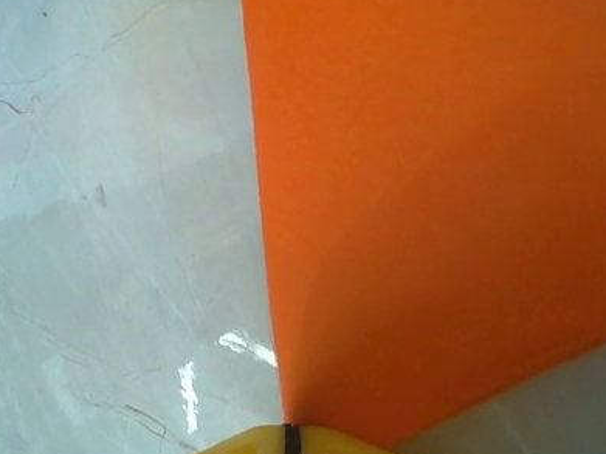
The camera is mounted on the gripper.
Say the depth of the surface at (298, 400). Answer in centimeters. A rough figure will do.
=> 9 cm
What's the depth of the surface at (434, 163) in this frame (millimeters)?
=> 67 mm
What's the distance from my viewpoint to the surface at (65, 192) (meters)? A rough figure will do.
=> 0.12 m
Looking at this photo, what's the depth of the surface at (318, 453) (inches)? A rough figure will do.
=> 3 in
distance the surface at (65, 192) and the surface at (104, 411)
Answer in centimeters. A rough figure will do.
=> 5 cm
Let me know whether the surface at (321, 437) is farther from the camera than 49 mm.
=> Yes
